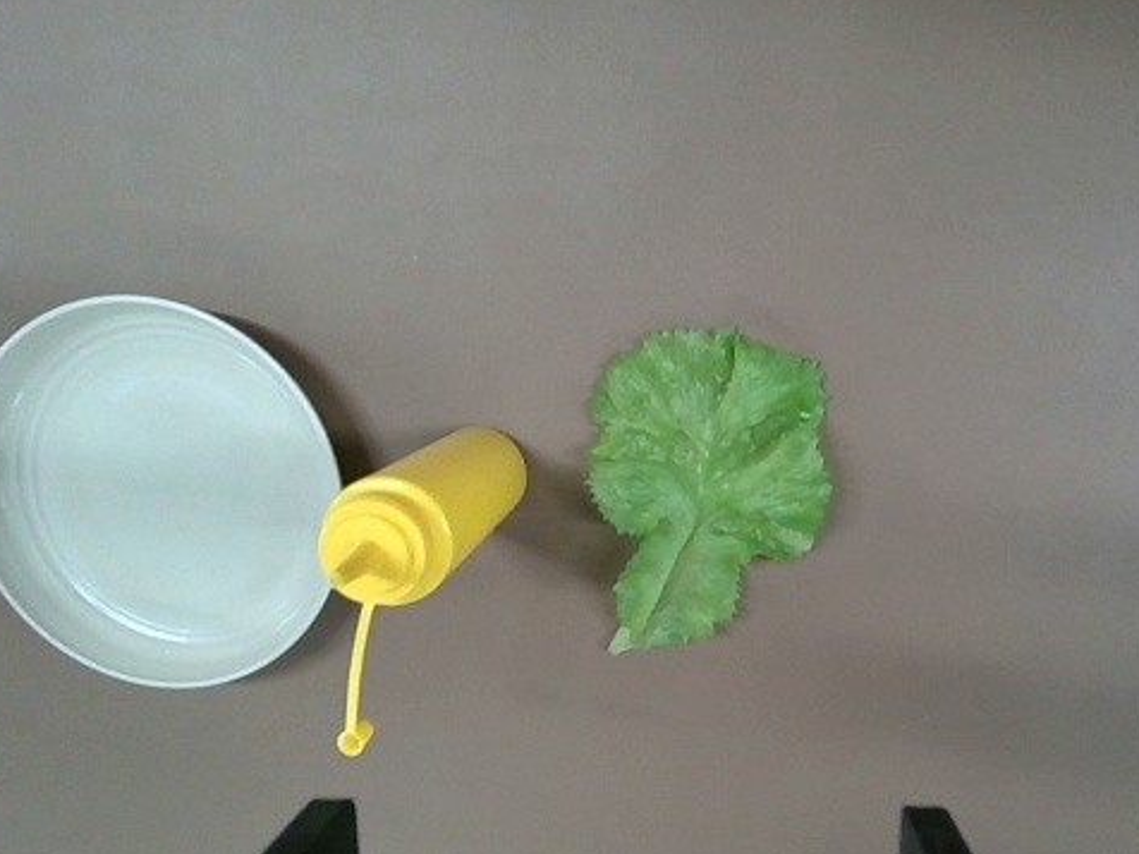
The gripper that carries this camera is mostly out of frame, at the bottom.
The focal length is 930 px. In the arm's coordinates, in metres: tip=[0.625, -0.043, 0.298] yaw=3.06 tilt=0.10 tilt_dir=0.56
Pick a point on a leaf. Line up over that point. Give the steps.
Leaf: at (709, 472)
Spot straight below the gripper: (716, 510)
Error right in the picture ≈ -0.003 m
Error up in the picture ≈ 0.018 m
Picture right, in the arm's axes = (cos(yaw), sin(yaw)) = (cos(3.06), sin(3.06)) = (-0.997, 0.082)
Picture up, in the arm's axes = (-sin(yaw), cos(yaw)) = (-0.082, -0.997)
Move = error right · picture right + error up · picture up = -0.003 · (-0.997, 0.082) + 0.018 · (-0.082, -0.997) = (0.002, -0.018) m
Goal = tip + move = (0.625, -0.043) + (0.002, -0.018) = (0.627, -0.061) m
Distance to move = √(0.002² + (-0.018)²) = 0.018 m
Lined up already (within 0.02 m)? 0.018 < 0.02, so yes
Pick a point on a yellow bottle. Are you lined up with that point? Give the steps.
Yellow bottle: at (400, 527)
Spot straight below the gripper: (716, 510)
Error right in the picture ≈ -0.102 m
Error up in the picture ≈ 0.020 m
Picture right, in the arm's axes = (cos(yaw), sin(yaw)) = (cos(3.06), sin(3.06)) = (-0.997, 0.082)
Picture up, in the arm's axes = (-sin(yaw), cos(yaw)) = (-0.082, -0.997)
Move = error right · picture right + error up · picture up = -0.102 · (-0.997, 0.082) + 0.020 · (-0.082, -0.997) = (0.100, -0.028) m
Goal = tip + move = (0.625, -0.043) + (0.100, -0.028) = (0.725, -0.071) m
Distance to move = √(0.100² + (-0.028)²) = 0.104 m
Lined up (within 0.02 m)? 0.104 ≥ 0.02, so no
